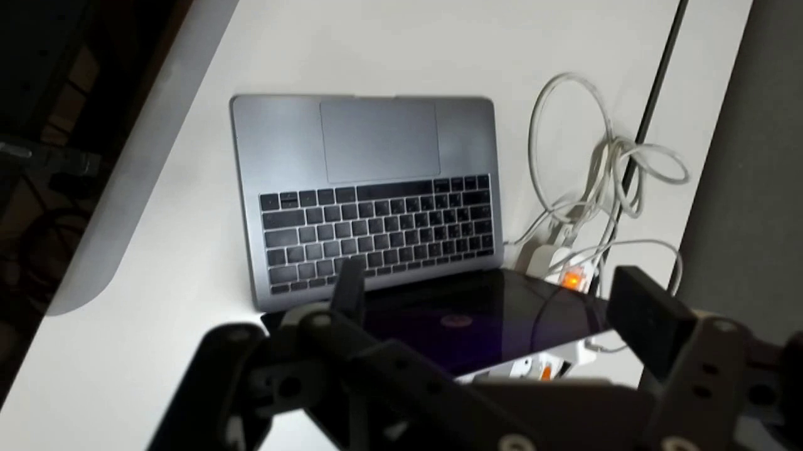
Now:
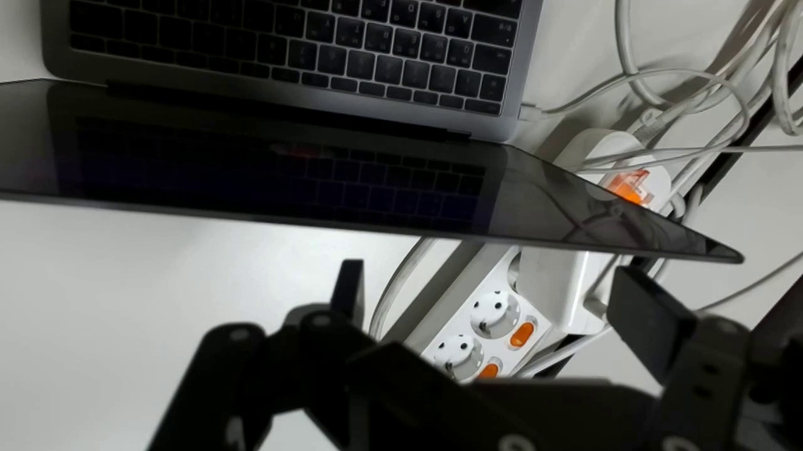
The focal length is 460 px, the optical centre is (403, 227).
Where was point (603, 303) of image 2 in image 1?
[592, 344]
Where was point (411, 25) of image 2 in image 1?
[440, 223]
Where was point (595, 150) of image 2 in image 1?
[551, 261]
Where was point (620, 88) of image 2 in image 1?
[546, 219]
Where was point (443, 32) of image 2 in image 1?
[456, 221]
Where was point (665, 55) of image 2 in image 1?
[562, 194]
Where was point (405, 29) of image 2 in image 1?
[438, 226]
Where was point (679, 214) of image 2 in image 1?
[596, 275]
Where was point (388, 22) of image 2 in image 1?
[429, 226]
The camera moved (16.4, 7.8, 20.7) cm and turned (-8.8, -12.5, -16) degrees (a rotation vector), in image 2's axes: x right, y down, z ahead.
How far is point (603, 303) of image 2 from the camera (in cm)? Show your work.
In image 1: (592, 344)
Lens distortion: small
With the camera's turn undone = (592, 344) rotated by (8.8, 12.5, 16) degrees = (677, 346)
Parallax in x = 677 - 603 = 74 px
Pixels from centre = 677 - 403 = 274 px
Depth = (focal length * move right - pixels from centre * move ahead) / parallax = (460 * 16.4 - 274 * 20.7) / 74 = (7544 - 5671.8) / 74 = 1872.2 / 74 = 25.3 cm
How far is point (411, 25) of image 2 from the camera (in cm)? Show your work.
In image 1: (440, 223)
Lens distortion: small
With the camera's turn undone = (440, 223) rotated by (8.8, 12.5, 16) degrees = (554, 176)
Parallax in y = 176 - 25 = 151 px
Pixels from centre = 176 - 227 = -51 px
Depth = (focal length * move down - pixels from centre * move ahead) / parallax = (460 * 7.8 - (-51) * 20.7) / 151 = (3588 - (-1055.7)) / 151 = 4643.7 / 151 = 30.8 cm
